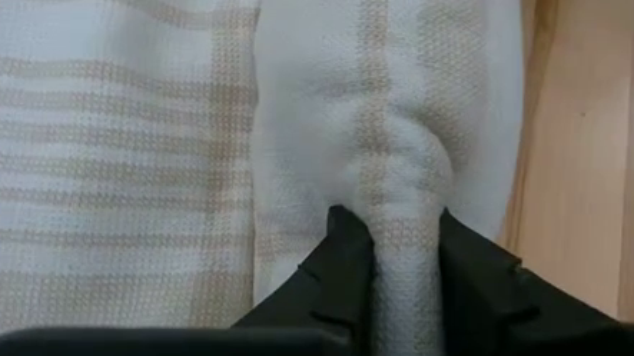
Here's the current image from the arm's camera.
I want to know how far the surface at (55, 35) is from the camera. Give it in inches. 5.2 in
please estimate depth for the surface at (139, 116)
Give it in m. 0.129 m
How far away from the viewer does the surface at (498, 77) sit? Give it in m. 0.108 m
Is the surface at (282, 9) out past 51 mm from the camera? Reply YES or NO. YES
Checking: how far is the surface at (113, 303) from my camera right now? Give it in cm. 12.1 cm
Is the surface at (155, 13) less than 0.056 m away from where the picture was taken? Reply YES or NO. NO
